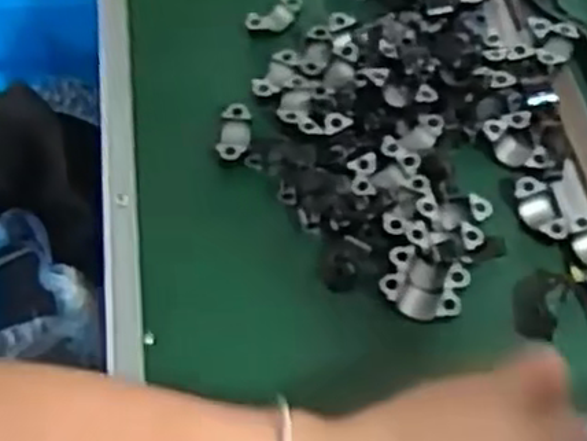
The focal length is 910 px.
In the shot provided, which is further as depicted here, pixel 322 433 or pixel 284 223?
pixel 284 223

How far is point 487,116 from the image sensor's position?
57.5 cm

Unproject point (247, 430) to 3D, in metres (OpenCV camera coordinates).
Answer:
(-0.019, 0.087, 0.384)

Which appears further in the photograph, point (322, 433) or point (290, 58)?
point (290, 58)

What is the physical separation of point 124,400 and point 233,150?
21.3 centimetres

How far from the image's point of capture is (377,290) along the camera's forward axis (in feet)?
1.67

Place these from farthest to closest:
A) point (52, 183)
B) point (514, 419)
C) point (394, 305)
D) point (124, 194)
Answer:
point (52, 183) > point (124, 194) > point (394, 305) > point (514, 419)

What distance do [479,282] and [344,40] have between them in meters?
0.20

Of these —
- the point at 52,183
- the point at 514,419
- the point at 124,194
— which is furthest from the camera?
the point at 52,183

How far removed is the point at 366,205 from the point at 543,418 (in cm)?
18.2

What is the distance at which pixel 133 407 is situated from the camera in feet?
1.27

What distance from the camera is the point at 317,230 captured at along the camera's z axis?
536 millimetres

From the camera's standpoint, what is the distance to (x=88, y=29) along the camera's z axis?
909 millimetres

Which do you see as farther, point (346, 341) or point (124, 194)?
point (124, 194)

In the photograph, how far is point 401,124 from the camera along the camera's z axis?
0.57 meters

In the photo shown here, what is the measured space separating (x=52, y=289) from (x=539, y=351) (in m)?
0.45

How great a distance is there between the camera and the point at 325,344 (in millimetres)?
508

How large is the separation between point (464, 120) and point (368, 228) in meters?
0.10

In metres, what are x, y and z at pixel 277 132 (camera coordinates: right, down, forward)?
(-0.010, -0.056, 0.580)

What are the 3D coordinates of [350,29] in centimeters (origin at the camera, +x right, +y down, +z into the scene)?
(3.9, -13.0, 61.9)

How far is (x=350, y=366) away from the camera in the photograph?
49.5cm

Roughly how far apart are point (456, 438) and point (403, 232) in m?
0.15

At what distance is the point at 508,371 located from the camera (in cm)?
40.2
